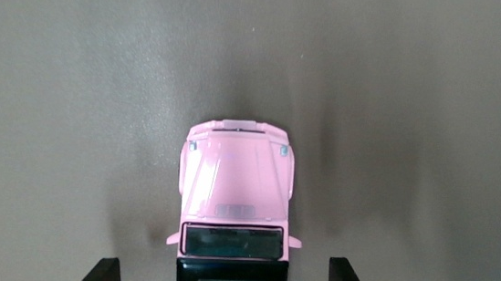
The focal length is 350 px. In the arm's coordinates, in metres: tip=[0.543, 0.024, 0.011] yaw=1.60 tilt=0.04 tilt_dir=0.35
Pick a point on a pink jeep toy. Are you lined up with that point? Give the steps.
Pink jeep toy: at (233, 239)
Going straight down, the gripper lands at: (225, 265)
Error right in the picture ≈ 0.005 m
Error up in the picture ≈ 0.022 m
Picture right, in the arm's axes = (cos(yaw), sin(yaw)) = (cos(1.60), sin(1.60)) = (-0.029, 1.000)
Picture up, in the arm's axes = (-sin(yaw), cos(yaw)) = (-1.000, -0.029)
Move = error right * picture right + error up * picture up = 0.005 * (-0.029, 1.000) + 0.022 * (-1.000, -0.029) = (-0.022, 0.004) m
Goal = tip + move = (0.543, 0.024) + (-0.022, 0.004) = (0.521, 0.028) m
Distance to move = sqrt((-0.022)^2 + 0.004^2) = 0.022 m
Lined up (within 0.02 m)? 0.022 >= 0.02, so no
